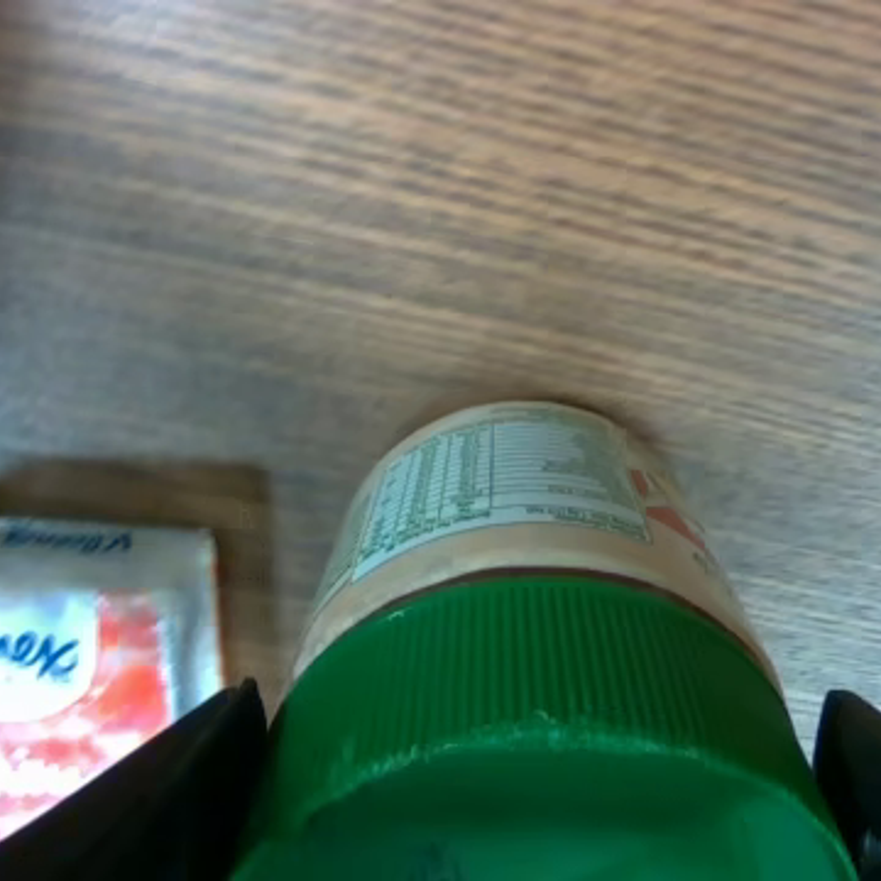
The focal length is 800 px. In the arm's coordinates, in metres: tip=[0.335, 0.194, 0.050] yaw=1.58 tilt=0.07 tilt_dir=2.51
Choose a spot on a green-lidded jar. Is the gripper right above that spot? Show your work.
Green-lidded jar: at (534, 725)
Where the gripper would land: (527, 503)
Error right in the image: about -0.001 m
Error up in the image: about 0.021 m, after correcting for the viewing angle (in raw pixels, the point is below the landing spot)
Image right, in the arm's axes = (cos(yaw), sin(yaw)) = (cos(1.58), sin(1.58)) = (-0.009, 1.000)
Image up, in the arm's axes = (-sin(yaw), cos(yaw)) = (-1.000, -0.009)
Move = error right * image right + error up * image up = -0.001 * (-0.009, 1.000) + 0.021 * (-1.000, -0.009) = (-0.021, -0.001) m
Target = tip + move = (0.335, 0.194) + (-0.021, -0.001) = (0.314, 0.193) m
Distance to move = sqrt((-0.021)^2 + (-0.001)^2) = 0.021 m
Lined up (within 0.02 m)? 0.021 >= 0.02, so no
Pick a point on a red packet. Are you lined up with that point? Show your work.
Red packet: at (35, 647)
Where the gripper would land: (527, 503)
Error right in the image: about -0.081 m
Error up in the image: about -0.012 m
Image right, in the arm's axes = (cos(yaw), sin(yaw)) = (cos(1.58), sin(1.58)) = (-0.009, 1.000)
Image up, in the arm's axes = (-sin(yaw), cos(yaw)) = (-1.000, -0.009)
Move = error right * image right + error up * image up = -0.081 * (-0.009, 1.000) + (-0.012) * (-1.000, -0.009) = (0.013, -0.081) m
Target = tip + move = (0.335, 0.194) + (0.013, -0.081) = (0.348, 0.113) m
Distance to move = sqrt(0.013^2 + (-0.081)^2) = 0.082 m
Lined up (within 0.02 m)? 0.082 >= 0.02, so no
